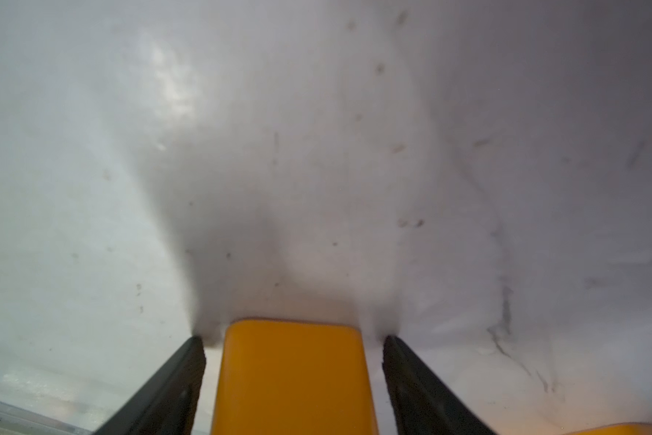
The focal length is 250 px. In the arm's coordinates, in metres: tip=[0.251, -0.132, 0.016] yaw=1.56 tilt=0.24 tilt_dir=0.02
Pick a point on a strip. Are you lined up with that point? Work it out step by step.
Strip: at (293, 384)
Going straight down, the gripper lands at: (298, 345)
Error right in the image ≈ -0.002 m
Error up in the image ≈ 0.013 m, ignoring height (the point only appears below the landing spot because of the viewpoint)
Image right, in the arm's axes = (cos(yaw), sin(yaw)) = (cos(1.56), sin(1.56)) = (0.011, 1.000)
Image up, in the arm's axes = (-sin(yaw), cos(yaw)) = (-1.000, 0.011)
Move = error right × image right + error up × image up = -0.002 × (0.011, 1.000) + 0.013 × (-1.000, 0.011) = (-0.013, -0.002) m
Goal = tip + move = (0.251, -0.132) + (-0.013, -0.002) = (0.238, -0.134) m
Distance to move = √((-0.013)² + (-0.002)²) = 0.013 m
Lined up (within 0.02 m)? 0.013 < 0.02, so yes
